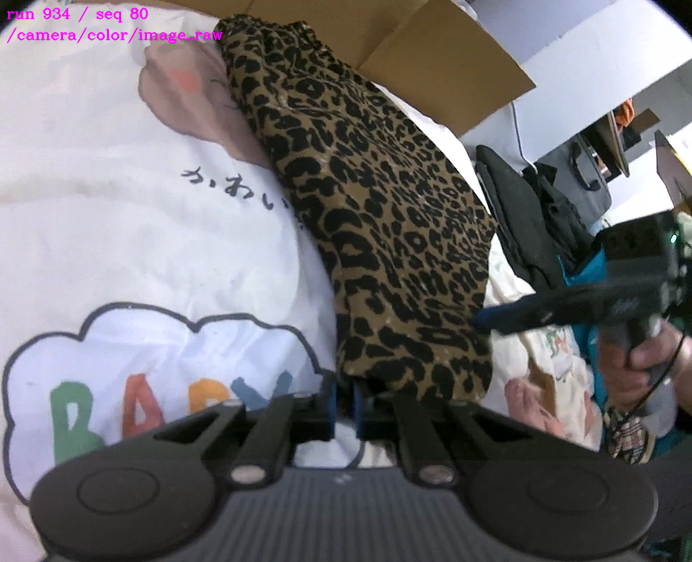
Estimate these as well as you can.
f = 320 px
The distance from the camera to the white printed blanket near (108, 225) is 129 millimeters.
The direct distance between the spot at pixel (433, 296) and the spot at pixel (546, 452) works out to 191 millimeters.
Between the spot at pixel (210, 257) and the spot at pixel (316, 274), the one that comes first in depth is the spot at pixel (210, 257).
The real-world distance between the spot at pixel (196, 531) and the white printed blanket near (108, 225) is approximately 153 millimeters.
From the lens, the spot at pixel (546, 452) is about 58 millimeters away.
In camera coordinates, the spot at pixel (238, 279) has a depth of 165 millimeters.
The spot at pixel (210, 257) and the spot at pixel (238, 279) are 20 millimeters apart.
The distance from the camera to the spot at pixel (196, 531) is 39 millimeters.
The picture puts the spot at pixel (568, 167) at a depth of 710 millimeters.
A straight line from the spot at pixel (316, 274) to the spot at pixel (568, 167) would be 948 millimeters long.
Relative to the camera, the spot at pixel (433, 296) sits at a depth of 244 millimeters.
